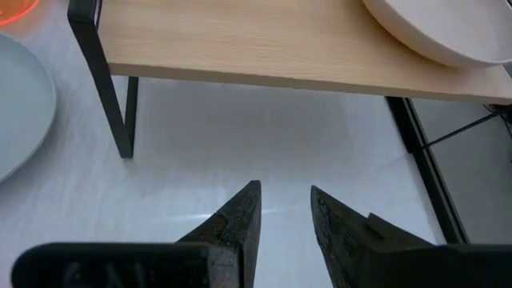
move to the pale plate seen at (27,88) in tool frame: 245 millimeters to the left; 19 millimeters up; 171 millimeters forward
